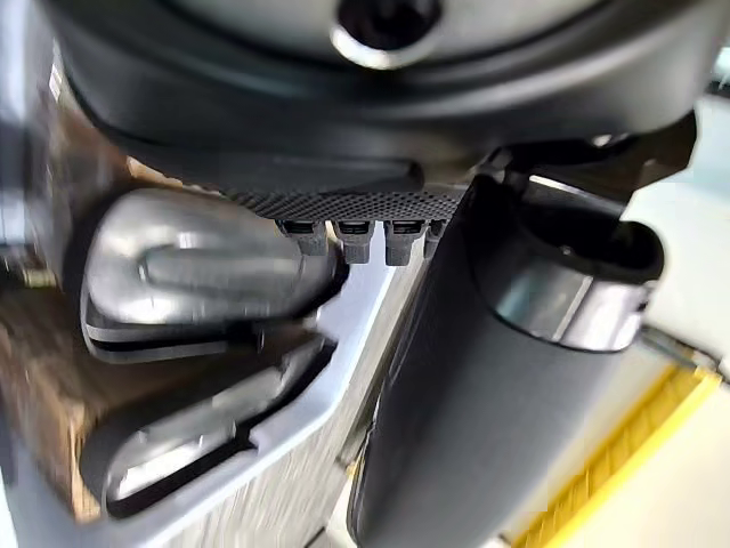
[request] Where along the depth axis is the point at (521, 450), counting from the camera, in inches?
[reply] 2.6 in.
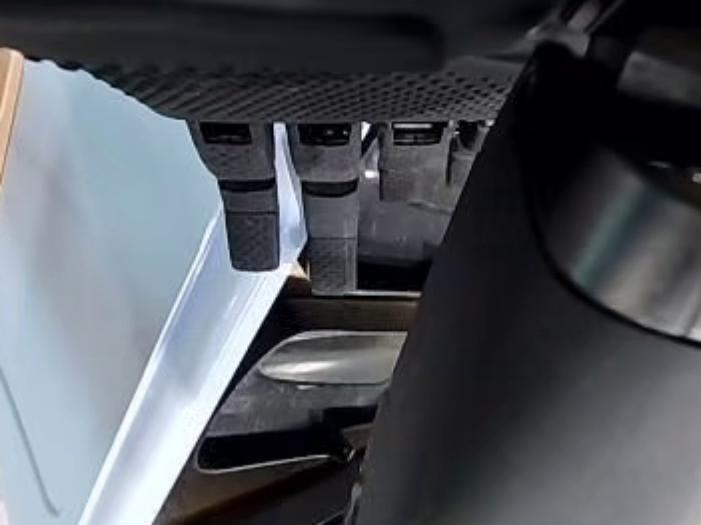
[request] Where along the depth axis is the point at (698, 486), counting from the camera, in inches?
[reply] 2.4 in.
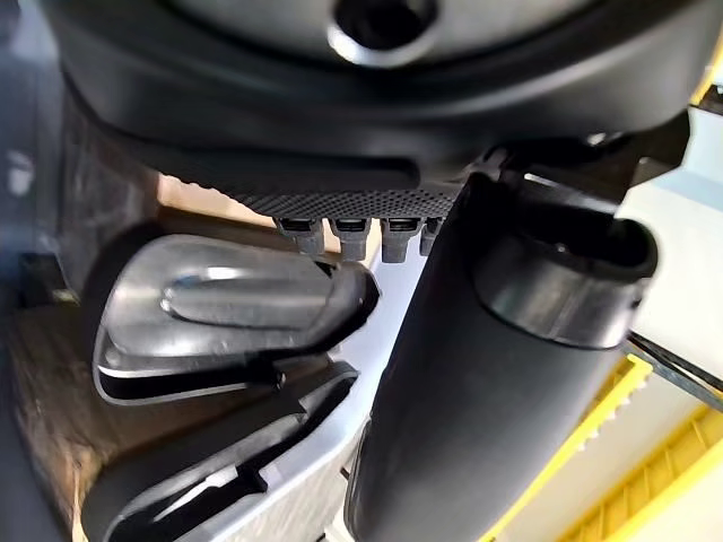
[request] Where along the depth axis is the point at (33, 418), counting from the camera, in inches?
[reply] 10.1 in.
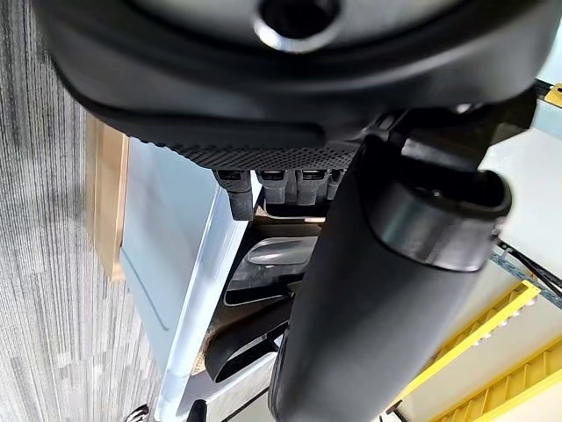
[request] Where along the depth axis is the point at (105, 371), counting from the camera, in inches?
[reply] 38.4 in.
